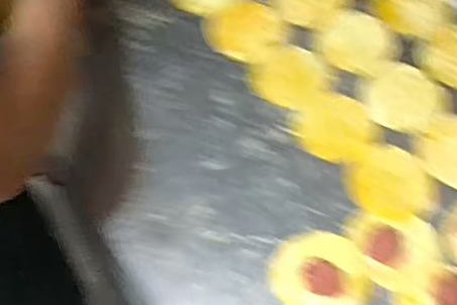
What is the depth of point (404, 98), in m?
0.621
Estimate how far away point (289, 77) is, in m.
0.637
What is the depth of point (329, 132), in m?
0.612
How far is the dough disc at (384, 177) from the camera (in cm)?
58.7
